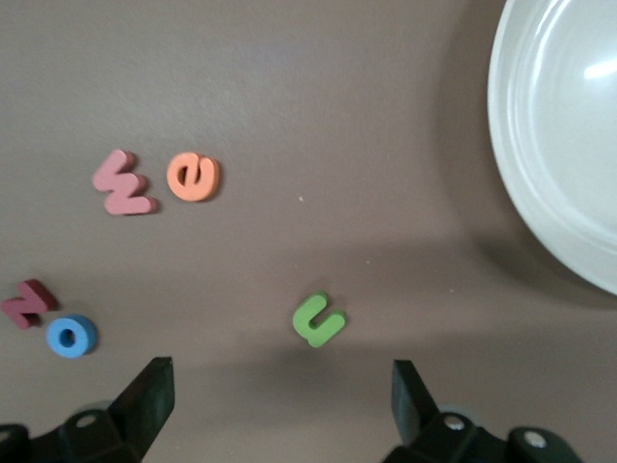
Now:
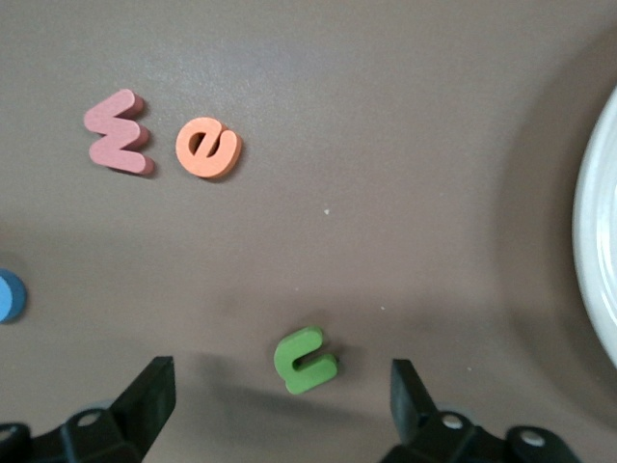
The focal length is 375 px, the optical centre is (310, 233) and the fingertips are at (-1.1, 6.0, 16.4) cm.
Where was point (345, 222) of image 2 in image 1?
[318, 202]
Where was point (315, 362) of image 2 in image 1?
[326, 319]
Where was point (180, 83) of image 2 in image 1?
[156, 131]
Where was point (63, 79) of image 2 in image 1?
[67, 156]
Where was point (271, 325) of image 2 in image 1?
[284, 299]
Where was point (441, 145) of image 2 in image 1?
[377, 117]
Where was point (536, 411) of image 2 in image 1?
[515, 309]
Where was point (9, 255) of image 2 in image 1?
[73, 302]
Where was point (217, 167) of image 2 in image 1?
[205, 189]
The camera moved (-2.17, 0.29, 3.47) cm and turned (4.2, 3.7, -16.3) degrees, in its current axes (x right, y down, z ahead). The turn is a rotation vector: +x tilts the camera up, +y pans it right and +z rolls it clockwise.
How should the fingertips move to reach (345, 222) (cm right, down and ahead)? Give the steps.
In image 1: (318, 202)
Lens distortion: small
Without the rotation = (318, 202) rotated by (-4.2, -3.7, 16.3) degrees = (299, 229)
Parallax in x = 299 - 345 = -46 px
Pixels from centre = 299 - 310 = -11 px
Depth = (focal length · move right - pixels from centre · move ahead) / parallax = (375 · (-2.17) - (-11) · 3.47) / (-46) = (-813.75 - (-38.17)) / (-46) = -775.58 / (-46) = 16.9 cm
Right of the camera = (x - centre x) · depth / focal length = (345 - 310) · 16.9 / 375 = 1.6 cm
Down from the camera = (y - centre y) · depth / focal length = (222 - 233) · 16.9 / 375 = -0.5 cm
From the fingertips = (right, down, depth) - fingertips = (1.6, -0.5, 16.9) - (-1.1, 6.0, 16.4) = (2.7, -6.5, 0.5) cm
Between the fingers? no
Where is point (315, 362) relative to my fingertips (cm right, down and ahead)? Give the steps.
In image 1: (326, 319)
Lens distortion: small
Without the rotation = (326, 319) rotated by (-4.2, -3.7, 16.3) degrees = (273, 346)
Parallax in x = 273 - 315 = -42 px
Pixels from centre = 273 - 310 = -37 px
Depth = (focal length · move right - pixels from centre · move ahead) / parallax = (375 · (-2.17) - (-37) · 3.47) / (-42) = (-813.75 - (-128.39)) / (-42) = -685.36 / (-42) = 16.3 cm
Right of the camera = (x - centre x) · depth / focal length = (315 - 310) · 16.3 / 375 = 0.2 cm
Down from the camera = (y - centre y) · depth / focal length = (362 - 233) · 16.3 / 375 = 5.6 cm
From the fingertips = (right, down, depth) - fingertips = (0.2, 5.6, 16.3) - (-1.1, 6.0, 16.4) = (1.3, -0.4, -0.1) cm
Between the fingers? yes
